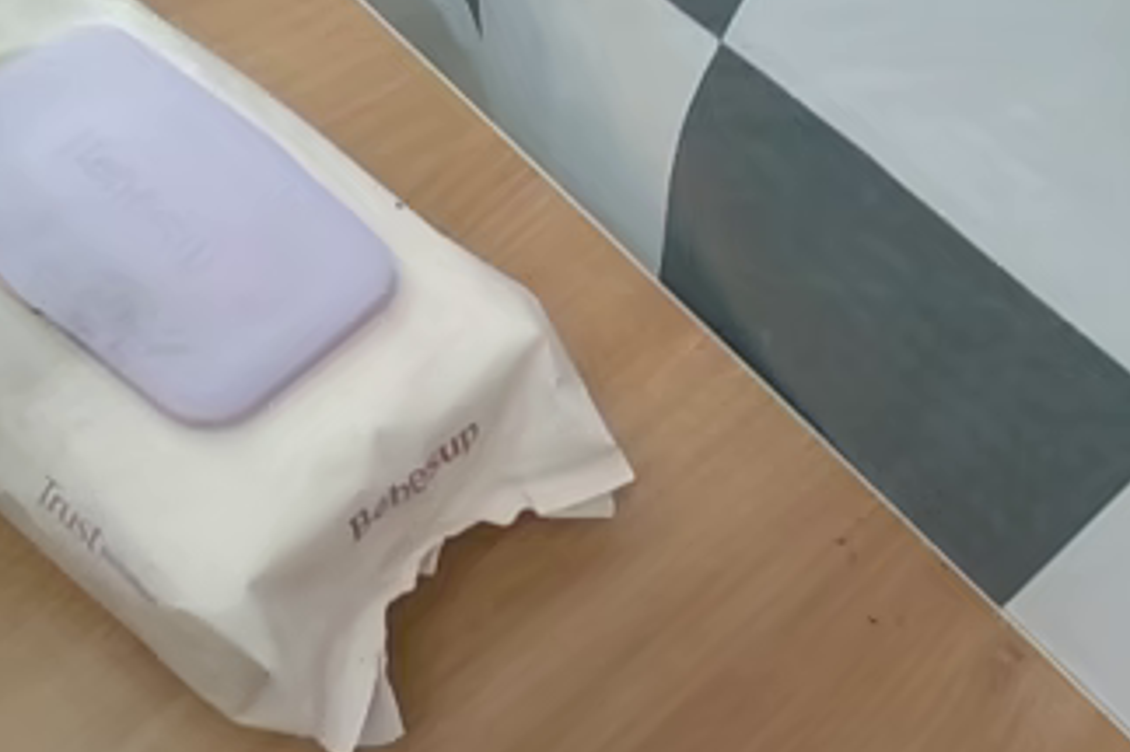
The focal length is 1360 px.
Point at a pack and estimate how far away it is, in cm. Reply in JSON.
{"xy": [243, 526], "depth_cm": 29.0}
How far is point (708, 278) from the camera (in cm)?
40.8
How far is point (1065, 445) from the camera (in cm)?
35.0
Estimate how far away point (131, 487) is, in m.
0.291
